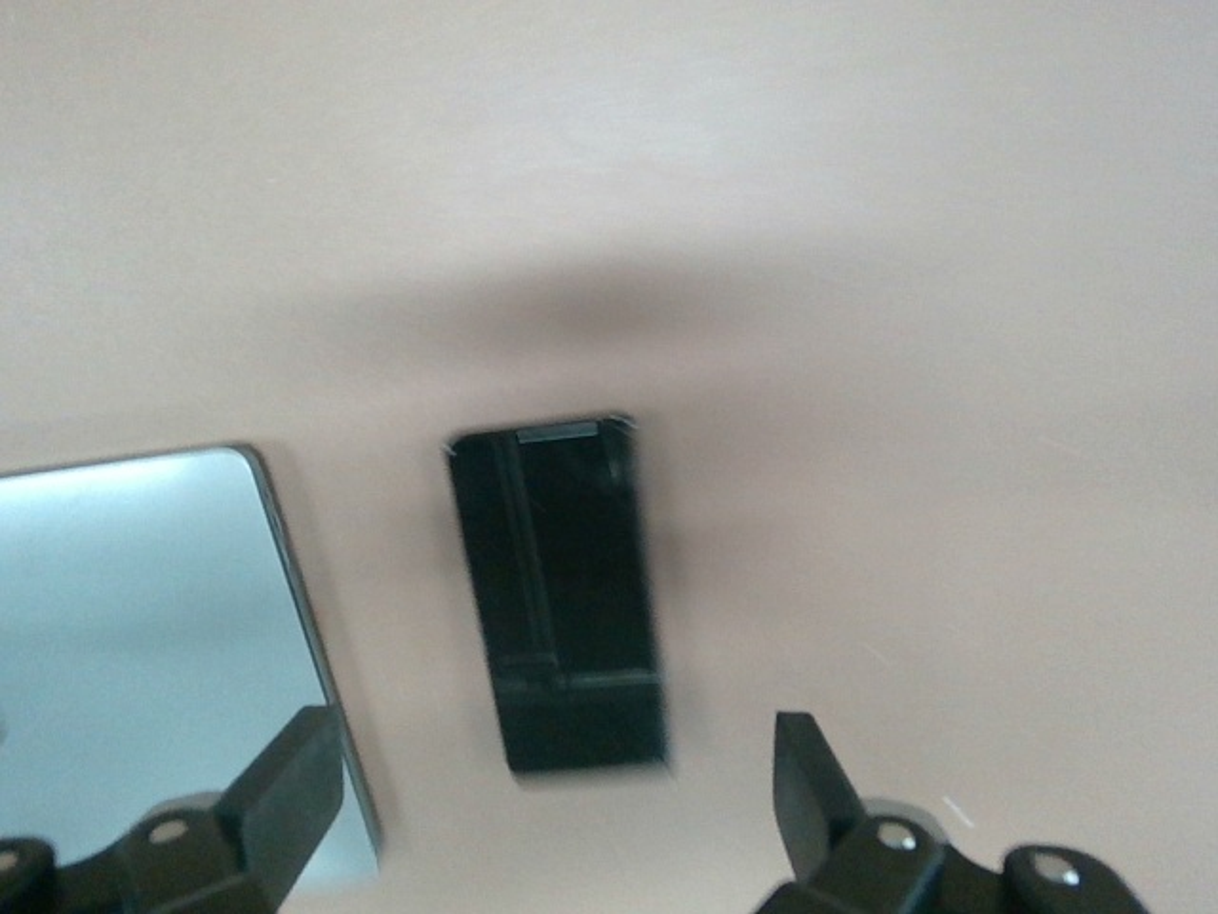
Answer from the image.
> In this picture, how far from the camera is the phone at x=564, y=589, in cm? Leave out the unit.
29.8
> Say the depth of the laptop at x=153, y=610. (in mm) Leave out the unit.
298
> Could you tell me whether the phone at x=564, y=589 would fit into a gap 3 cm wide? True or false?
false
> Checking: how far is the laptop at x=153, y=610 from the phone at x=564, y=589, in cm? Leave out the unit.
16.8
